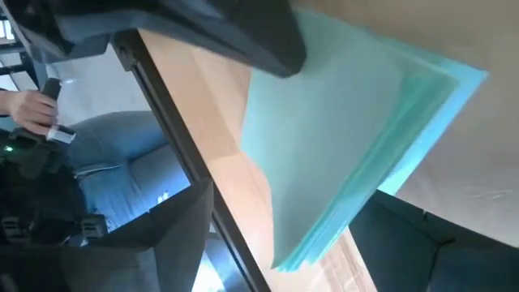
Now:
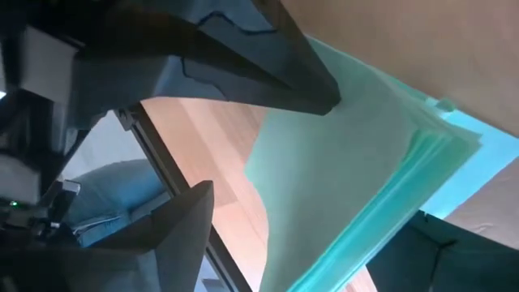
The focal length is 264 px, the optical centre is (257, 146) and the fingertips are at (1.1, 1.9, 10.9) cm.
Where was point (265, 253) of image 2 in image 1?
[267, 215]
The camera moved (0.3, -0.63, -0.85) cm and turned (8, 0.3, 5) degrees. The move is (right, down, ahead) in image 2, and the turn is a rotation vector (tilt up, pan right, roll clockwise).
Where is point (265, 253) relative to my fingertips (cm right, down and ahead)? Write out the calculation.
In image 1: (267, 215)
Lens distortion: small
With the camera's turn undone = (267, 215) rotated by (-8, -0.3, -5) degrees = (274, 255)
Shift in x = 274 - 265 = 9 px, too small to triangulate
Depth ~ 16.5 cm
Right of the camera = (x - centre x) * depth / focal length = (265 - 257) * 16.5 / 264 = 0.5 cm
Down from the camera = (y - centre y) * depth / focal length = (253 - 146) * 16.5 / 264 = 6.7 cm
From the fingertips = (right, down, depth) - fingertips = (0.5, 6.7, 16.5) - (1.1, 1.9, 10.9) = (-0.6, 4.8, 5.6) cm
Between the fingers? no
